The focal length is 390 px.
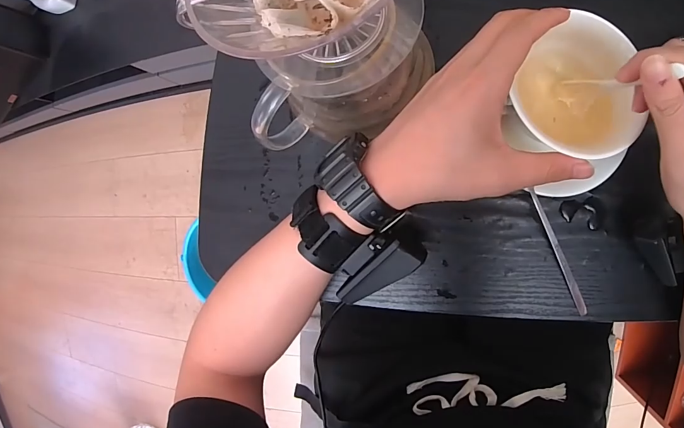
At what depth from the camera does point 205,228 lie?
1.142 feet

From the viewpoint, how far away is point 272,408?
43.58 inches

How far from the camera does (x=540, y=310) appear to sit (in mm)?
284

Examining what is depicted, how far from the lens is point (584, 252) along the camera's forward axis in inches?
10.81

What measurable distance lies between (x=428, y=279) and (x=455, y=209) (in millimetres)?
60

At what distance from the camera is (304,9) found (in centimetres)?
17.4

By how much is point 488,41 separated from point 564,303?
0.722ft

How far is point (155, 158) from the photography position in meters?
1.11

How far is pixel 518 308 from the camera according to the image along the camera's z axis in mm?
288

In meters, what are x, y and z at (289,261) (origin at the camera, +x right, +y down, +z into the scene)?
(-0.036, 0.032, 0.259)

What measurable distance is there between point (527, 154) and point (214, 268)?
0.28m

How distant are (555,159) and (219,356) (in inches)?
10.96

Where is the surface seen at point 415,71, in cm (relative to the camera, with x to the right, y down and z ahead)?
(4.8, -9.8, 25.0)

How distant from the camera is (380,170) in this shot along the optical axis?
22.6cm

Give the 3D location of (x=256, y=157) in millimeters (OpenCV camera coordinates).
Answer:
(-75, -48, 331)

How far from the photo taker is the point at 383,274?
0.27 meters
